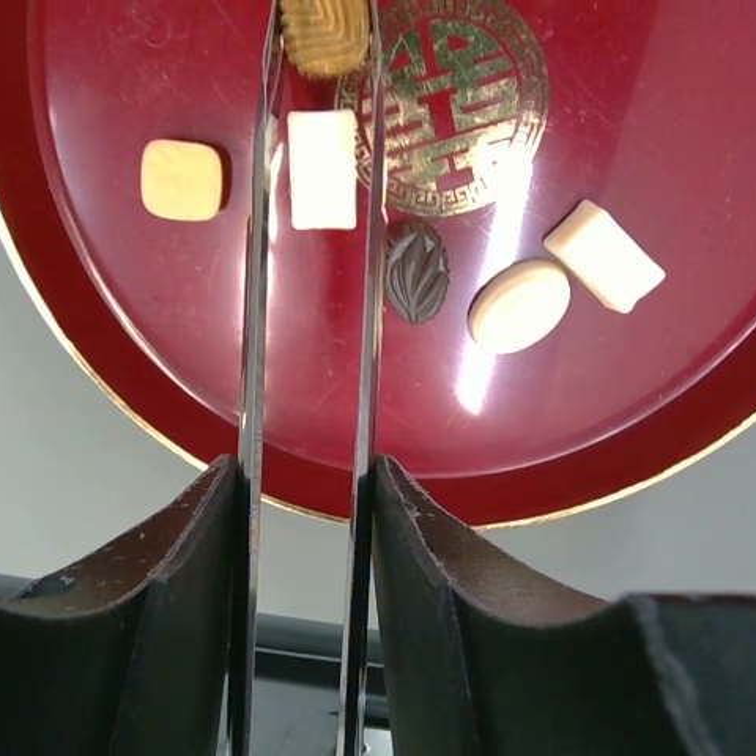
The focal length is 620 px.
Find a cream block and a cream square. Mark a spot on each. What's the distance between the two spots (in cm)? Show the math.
Cream block: at (604, 255), depth ≈ 20.6 cm
Cream square: at (322, 169), depth ≈ 20.0 cm
Difference in the image plane ≈ 9.8 cm
Depth difference = 20.6 - 20.0 = 0.6 cm
Distance = √(difference in the image plane² + depth difference²) = √(9.8² + 0.6²) = 9.8 cm
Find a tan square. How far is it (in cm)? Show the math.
Position in the image: (183, 178)
Edge pixels: (140, 180), (222, 180)
Size in pixels = 222 - 140 = 82 px
True size ≈ 2.9 cm
Depth = focal length × true size / size in pixels = 620 × 2.9 / 82 = 21.9 cm
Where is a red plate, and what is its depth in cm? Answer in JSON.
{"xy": [133, 315], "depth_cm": 23.8}
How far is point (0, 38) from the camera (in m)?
0.196
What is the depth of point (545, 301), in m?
0.215
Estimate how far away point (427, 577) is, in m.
0.080
